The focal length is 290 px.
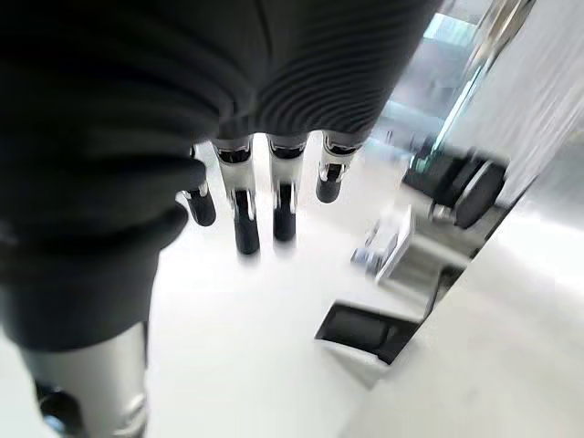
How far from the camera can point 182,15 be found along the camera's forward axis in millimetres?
44

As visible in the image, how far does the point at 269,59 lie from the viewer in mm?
60

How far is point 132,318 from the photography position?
6.4 centimetres

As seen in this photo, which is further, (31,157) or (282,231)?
(282,231)

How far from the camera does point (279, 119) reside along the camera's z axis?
0.083 meters

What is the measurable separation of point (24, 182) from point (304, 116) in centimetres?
6.6

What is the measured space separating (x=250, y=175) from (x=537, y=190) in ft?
1.472

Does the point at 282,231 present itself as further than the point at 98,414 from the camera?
Yes

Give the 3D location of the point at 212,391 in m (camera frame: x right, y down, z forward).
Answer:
(-0.214, 0.512, 0.940)

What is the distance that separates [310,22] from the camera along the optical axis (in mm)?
57

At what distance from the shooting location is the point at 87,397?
63 mm

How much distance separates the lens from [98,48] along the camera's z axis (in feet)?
0.141

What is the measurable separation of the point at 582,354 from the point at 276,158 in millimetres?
261

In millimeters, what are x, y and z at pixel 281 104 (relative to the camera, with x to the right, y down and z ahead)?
(1, -34, 77)

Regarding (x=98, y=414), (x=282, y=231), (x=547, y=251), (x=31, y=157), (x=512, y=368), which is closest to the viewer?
(x=31, y=157)

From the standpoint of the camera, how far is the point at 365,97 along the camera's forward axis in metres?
0.079

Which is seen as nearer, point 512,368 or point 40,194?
point 40,194

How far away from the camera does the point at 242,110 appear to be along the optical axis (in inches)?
2.78

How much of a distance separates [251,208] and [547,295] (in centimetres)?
29.6

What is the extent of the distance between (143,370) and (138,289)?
2.8cm

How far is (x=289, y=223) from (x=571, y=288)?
0.858 ft

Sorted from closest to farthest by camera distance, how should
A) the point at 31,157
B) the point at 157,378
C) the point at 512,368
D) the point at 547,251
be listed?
the point at 31,157 < the point at 512,368 < the point at 547,251 < the point at 157,378

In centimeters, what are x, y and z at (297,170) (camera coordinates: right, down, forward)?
(1.1, -3.5, 16.0)
